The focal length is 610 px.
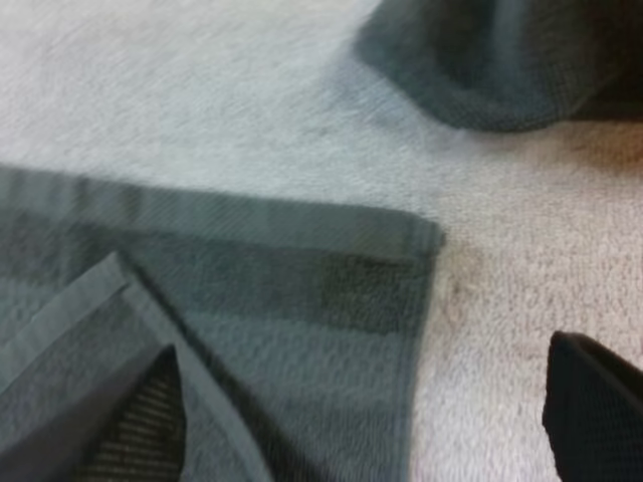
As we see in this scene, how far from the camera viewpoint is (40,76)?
271 mm

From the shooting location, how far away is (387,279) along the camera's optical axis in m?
0.24

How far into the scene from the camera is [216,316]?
245 mm

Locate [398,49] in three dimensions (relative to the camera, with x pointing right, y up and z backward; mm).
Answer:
(25, 73, -225)

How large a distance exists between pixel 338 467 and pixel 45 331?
0.13 meters

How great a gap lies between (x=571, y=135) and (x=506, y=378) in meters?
0.09

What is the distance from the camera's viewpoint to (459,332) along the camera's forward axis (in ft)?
0.75

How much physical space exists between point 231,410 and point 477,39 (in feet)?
0.54

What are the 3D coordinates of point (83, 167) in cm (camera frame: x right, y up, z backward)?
(-10.4, 3.5, -26.2)

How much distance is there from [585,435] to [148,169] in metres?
0.21

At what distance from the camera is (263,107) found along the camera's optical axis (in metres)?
0.25

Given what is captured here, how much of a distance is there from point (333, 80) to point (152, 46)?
8.1cm

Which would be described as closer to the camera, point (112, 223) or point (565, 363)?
point (565, 363)

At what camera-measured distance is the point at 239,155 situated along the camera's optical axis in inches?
9.93

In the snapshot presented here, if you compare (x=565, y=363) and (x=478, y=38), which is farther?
(x=478, y=38)

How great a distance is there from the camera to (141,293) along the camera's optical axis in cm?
25.1

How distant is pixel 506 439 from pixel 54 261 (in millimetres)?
194

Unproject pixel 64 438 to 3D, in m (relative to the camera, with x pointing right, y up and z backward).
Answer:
(-0.032, -0.023, -0.076)

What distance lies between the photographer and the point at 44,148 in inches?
10.48

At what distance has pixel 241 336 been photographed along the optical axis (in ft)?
0.80
